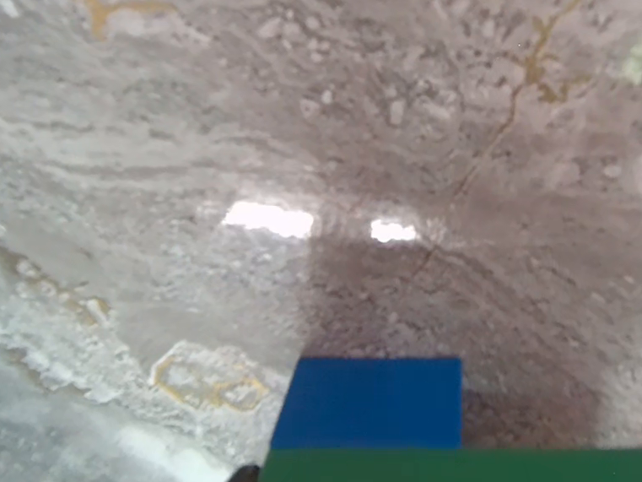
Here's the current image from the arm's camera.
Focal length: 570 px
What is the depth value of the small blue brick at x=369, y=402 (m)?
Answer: It's roughly 0.106 m from the lens.
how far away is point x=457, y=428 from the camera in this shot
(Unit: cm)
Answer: Approximately 9.9 cm.
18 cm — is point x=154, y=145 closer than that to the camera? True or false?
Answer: true
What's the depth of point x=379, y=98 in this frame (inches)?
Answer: The camera is 3.4 in from point x=379, y=98.
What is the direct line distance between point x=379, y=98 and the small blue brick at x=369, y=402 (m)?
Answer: Best guess: 0.051 m.
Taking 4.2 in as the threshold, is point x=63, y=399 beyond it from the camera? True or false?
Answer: true
